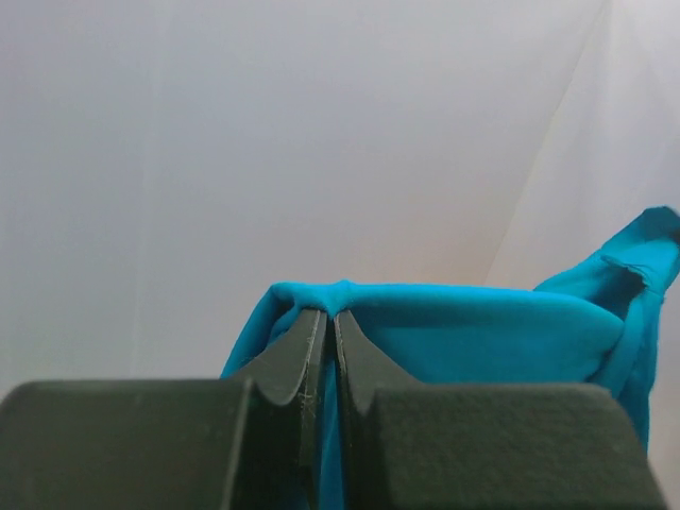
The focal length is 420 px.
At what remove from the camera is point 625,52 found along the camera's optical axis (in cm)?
82.2

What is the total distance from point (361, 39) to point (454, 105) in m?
0.241

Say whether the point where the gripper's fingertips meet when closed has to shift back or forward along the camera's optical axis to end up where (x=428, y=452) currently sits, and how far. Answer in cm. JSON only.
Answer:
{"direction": "back", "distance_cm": 11.6}

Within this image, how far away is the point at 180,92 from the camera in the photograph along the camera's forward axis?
617mm

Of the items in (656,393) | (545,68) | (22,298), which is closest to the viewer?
(22,298)

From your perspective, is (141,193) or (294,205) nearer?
(141,193)

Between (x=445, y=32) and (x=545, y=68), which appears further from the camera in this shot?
(x=545, y=68)

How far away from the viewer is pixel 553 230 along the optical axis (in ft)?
3.050

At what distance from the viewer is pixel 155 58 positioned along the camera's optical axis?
1.919ft

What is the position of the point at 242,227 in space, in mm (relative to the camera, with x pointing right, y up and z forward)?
(-160, 56, 749)

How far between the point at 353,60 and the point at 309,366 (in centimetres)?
71.0

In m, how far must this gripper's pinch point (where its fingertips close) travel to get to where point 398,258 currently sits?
0.797

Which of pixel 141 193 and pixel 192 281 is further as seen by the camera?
pixel 192 281

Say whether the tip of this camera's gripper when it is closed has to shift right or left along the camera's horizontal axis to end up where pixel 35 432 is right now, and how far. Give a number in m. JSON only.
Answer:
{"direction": "left", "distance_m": 0.021}

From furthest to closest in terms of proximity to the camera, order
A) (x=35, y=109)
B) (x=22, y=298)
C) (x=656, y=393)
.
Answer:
(x=656, y=393) > (x=22, y=298) > (x=35, y=109)

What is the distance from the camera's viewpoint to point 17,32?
0.512 meters

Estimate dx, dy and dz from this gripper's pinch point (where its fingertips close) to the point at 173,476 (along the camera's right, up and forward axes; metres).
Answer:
(-0.010, 0.002, -0.119)

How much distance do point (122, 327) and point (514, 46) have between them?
0.925 meters

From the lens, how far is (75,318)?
0.691 m

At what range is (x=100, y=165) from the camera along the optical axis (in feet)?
2.011

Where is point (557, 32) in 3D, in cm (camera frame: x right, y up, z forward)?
(47.0, 47.1, 85.7)

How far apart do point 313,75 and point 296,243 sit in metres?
0.302

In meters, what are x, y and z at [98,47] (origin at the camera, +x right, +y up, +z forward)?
(-0.313, 0.284, 0.552)

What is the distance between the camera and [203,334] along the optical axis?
0.804 meters

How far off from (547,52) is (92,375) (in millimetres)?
1104

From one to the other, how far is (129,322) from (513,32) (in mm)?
915

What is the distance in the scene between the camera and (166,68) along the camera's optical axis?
596 mm
